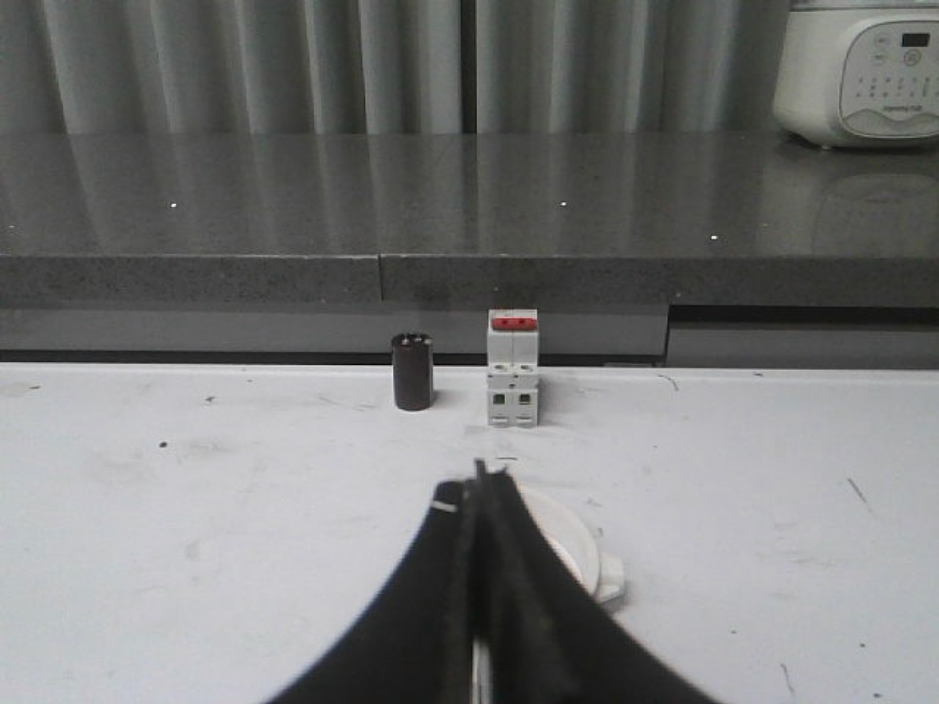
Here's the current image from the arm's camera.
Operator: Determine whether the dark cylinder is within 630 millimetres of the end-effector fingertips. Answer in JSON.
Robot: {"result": true}
